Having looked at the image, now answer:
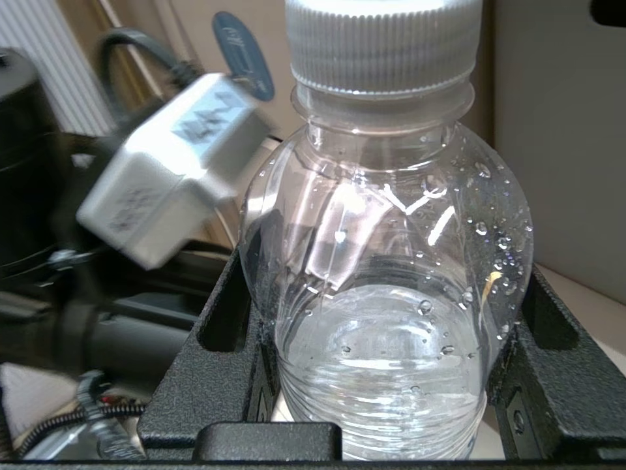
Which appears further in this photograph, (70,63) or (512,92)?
(70,63)

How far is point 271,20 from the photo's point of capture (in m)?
0.330

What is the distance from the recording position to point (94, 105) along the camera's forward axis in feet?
2.022

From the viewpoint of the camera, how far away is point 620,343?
1.103ft

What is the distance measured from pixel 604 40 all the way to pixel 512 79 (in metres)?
0.071

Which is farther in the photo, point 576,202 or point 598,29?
point 576,202

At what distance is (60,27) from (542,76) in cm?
58.4

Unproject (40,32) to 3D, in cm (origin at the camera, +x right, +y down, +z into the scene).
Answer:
(-35.2, -26.1, 54.5)

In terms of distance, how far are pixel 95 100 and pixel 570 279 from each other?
0.657 m

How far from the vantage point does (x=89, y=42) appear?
22.22 inches

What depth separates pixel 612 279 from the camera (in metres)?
0.348

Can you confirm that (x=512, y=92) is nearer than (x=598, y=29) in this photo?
No

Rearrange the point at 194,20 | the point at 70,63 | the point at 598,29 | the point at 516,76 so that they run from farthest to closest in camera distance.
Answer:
the point at 70,63 → the point at 194,20 → the point at 516,76 → the point at 598,29

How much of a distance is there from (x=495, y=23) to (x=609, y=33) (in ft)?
0.266

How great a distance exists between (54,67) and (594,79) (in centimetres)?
63.3

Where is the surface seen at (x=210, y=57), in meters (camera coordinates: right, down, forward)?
(-0.111, -0.193, 0.453)

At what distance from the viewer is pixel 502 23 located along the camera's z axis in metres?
0.291

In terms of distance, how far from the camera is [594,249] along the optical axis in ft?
1.128

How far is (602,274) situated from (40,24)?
0.708m

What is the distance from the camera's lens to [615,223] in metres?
0.313

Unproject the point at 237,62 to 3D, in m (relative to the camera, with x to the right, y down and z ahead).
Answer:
(-0.076, -0.173, 0.419)

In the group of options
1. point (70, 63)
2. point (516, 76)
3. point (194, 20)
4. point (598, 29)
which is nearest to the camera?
point (598, 29)

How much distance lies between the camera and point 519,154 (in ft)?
1.137
